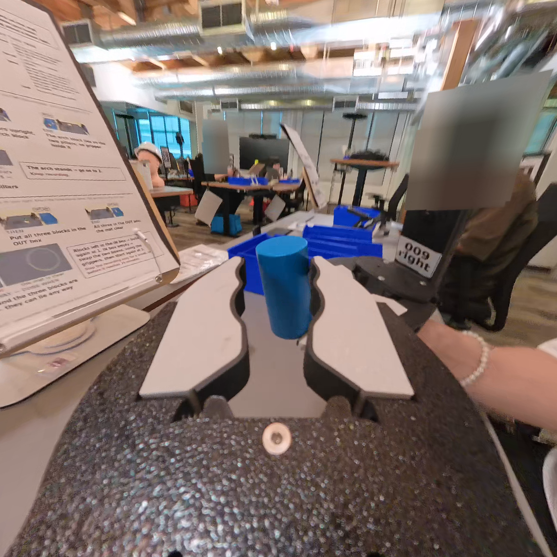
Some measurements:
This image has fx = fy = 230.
Given the point at (x=314, y=4) and the point at (x=139, y=429), return the one farther from the camera.
(A) the point at (x=314, y=4) (B) the point at (x=139, y=429)
A
camera to the point at (x=110, y=162) distance pls
(A) 91 mm (B) 382 mm (C) 187 mm
B
Let me know the depth of the point at (x=506, y=3).
(A) 2312 mm (B) 1098 mm (C) 4867 mm (D) 10246 mm
A
Compute the depth of the point at (x=442, y=287) in camera coordinates.
(A) 1125 mm (B) 2473 mm
A
Looking at this photo, would you say the point at (x=543, y=454) is nearer to the camera than the point at (x=161, y=475)?
(A) No (B) Yes
A
